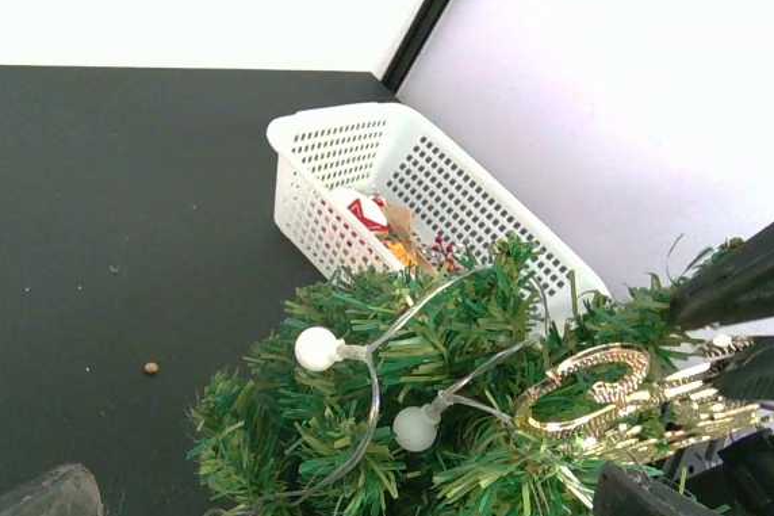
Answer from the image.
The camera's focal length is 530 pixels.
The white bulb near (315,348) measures 1.5 cm across.
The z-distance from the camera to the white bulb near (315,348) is 18.2 cm.
